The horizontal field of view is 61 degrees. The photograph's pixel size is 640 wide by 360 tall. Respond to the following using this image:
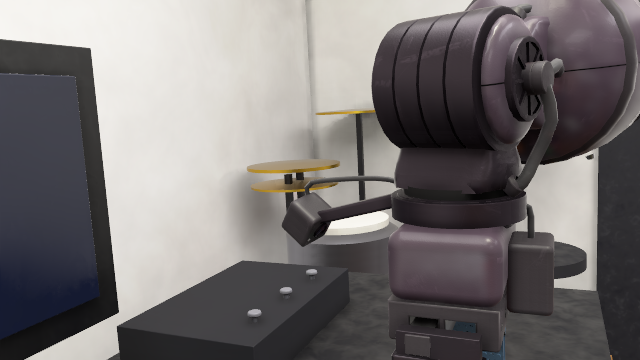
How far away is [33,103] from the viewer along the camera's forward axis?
64.9 cm

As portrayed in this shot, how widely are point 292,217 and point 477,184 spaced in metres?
0.126

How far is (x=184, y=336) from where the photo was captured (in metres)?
0.893

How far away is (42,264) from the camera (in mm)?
662

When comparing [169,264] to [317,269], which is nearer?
[317,269]

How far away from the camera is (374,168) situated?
8.890ft

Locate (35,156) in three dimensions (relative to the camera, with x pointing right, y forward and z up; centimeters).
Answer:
(-34.4, 65.2, 2.8)

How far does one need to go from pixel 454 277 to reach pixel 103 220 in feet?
2.075

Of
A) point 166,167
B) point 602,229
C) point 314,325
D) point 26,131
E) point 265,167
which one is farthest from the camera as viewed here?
point 602,229

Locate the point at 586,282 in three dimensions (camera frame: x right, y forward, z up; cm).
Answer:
(118.0, 239.1, -45.4)

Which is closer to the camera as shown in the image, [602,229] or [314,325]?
[314,325]

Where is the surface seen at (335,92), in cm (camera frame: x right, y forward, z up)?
(7.9, 273.5, 44.3)

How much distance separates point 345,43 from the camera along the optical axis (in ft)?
8.783

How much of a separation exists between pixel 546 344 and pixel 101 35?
1.350 metres

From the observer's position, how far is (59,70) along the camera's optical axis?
0.694 metres

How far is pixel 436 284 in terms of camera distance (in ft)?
0.824

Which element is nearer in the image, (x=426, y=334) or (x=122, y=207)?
(x=426, y=334)

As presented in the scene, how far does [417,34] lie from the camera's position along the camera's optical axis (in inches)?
10.37

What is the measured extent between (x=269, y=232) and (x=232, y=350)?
1547 mm

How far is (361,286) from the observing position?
133.2 cm

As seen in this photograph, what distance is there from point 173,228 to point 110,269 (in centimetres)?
104.3

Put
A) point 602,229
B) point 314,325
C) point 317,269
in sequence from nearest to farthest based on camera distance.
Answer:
1. point 314,325
2. point 317,269
3. point 602,229

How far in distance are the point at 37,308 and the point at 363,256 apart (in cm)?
102.5
